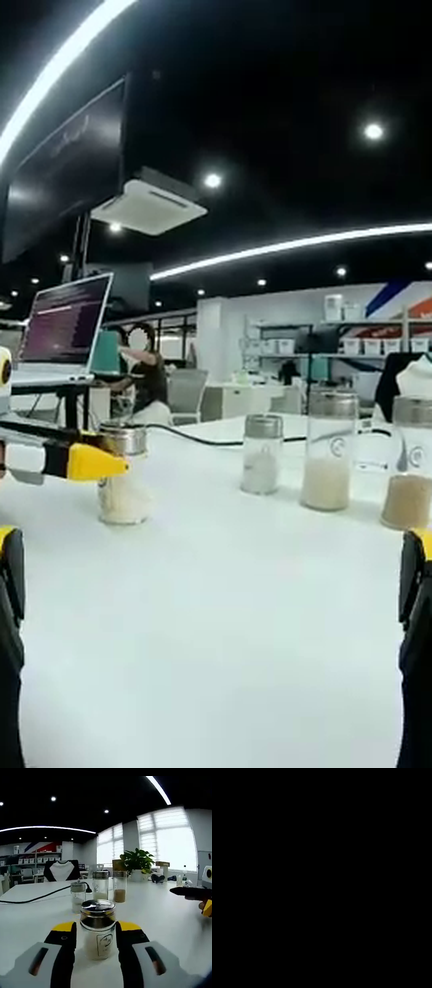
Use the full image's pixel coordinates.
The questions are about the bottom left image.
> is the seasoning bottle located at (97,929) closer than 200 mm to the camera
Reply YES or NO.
YES.
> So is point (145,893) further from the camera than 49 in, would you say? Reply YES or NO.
NO.
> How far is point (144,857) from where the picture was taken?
90.0 cm.
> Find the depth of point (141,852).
92.8 cm.
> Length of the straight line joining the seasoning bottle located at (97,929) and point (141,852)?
99.9 cm.
